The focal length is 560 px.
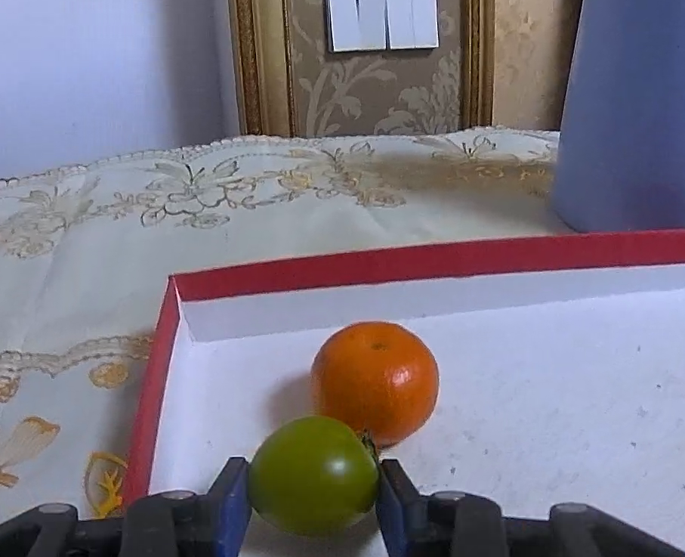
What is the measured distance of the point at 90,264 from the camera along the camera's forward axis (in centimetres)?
31.9

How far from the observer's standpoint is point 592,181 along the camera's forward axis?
0.340 meters

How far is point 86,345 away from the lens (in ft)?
0.826

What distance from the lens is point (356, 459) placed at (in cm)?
13.5

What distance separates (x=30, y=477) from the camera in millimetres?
178

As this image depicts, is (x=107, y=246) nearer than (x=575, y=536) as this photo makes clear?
No

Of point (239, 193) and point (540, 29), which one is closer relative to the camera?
point (239, 193)

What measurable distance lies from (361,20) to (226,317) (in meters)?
0.637

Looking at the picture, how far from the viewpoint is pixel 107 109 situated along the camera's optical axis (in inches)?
29.47

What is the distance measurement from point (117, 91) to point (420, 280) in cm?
66.7

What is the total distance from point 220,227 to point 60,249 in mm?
109

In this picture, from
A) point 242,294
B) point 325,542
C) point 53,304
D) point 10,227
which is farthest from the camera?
point 10,227

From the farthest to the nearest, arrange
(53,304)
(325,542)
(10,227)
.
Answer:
(10,227), (53,304), (325,542)

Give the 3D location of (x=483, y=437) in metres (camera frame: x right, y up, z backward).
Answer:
(0.052, -0.057, -0.195)

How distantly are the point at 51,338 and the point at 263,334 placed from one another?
11.1cm

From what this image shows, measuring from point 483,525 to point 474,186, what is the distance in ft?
1.174

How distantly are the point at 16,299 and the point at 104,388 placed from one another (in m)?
0.113

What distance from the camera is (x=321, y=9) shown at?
2.371 ft

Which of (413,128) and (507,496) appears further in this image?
(413,128)

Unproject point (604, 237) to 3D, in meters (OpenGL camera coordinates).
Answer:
(0.132, 0.023, -0.262)

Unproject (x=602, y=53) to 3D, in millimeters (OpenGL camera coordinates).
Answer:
(163, 144, -307)

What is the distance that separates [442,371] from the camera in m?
0.227

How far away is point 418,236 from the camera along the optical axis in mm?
342
